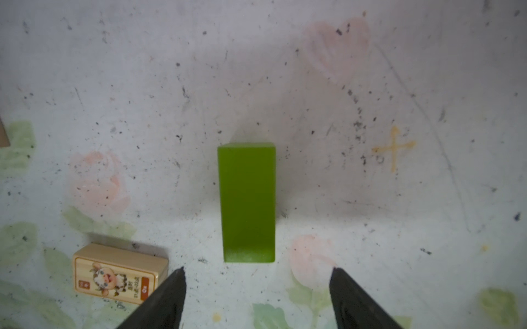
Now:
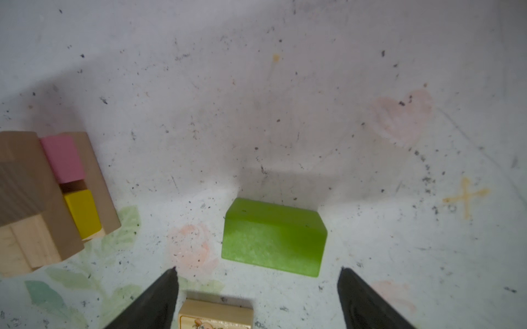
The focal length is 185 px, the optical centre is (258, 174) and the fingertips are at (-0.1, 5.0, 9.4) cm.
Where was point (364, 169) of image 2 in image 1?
[295, 105]
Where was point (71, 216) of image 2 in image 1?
out of view
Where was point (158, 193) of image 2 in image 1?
[58, 107]
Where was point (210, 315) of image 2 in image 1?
[112, 259]
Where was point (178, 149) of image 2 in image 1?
[83, 54]
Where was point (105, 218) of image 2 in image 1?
out of view
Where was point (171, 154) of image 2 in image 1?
[74, 59]
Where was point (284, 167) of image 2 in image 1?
[209, 91]
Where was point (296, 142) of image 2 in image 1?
[223, 63]
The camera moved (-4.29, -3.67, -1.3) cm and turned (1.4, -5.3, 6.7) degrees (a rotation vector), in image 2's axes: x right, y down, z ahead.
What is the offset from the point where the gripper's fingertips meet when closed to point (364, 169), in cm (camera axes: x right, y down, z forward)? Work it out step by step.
Same point in image 1: (295, 105)
Lens distortion: small
With the camera's turn undone = (295, 105) rotated by (-1.4, 5.3, -6.7) degrees = (304, 104)
Disparity in y = 104 − 169 = -65 px
Pixels from centre = 104 − 174 = -70 px
Depth = (focal length × move down − pixels from centre × move ahead) ÷ disparity = (185 × (-3.67) − (-70) × (-1.3)) ÷ (-65) = (-678.95 − 91) ÷ (-65) = -769.95 ÷ (-65) = 11.8 cm
Right of the camera = (x − centre x) × depth ÷ focal length = (364 − 258) × 11.8 ÷ 185 = 6.8 cm
Down from the camera = (y − centre y) × depth ÷ focal length = (169 − 174) × 11.8 ÷ 185 = -0.3 cm
From the fingertips = (right, down, depth) − fingertips = (6.8, -0.3, 11.8) − (-0.1, 5.0, 9.4) = (6.9, -5.3, 2.4) cm
Between the fingers? no
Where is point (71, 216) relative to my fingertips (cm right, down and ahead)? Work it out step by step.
Same point in image 1: out of view, so can't triangulate
Estimated depth ≈ 12.0 cm
Right of the camera ≈ -12.1 cm
Down from the camera ≈ 2.5 cm
From the fingertips = (right, down, depth) − fingertips = (-12.1, 2.5, 12.0) − (-0.1, 5.0, 9.4) = (-12.0, -2.5, 2.6) cm
Between the fingers? no
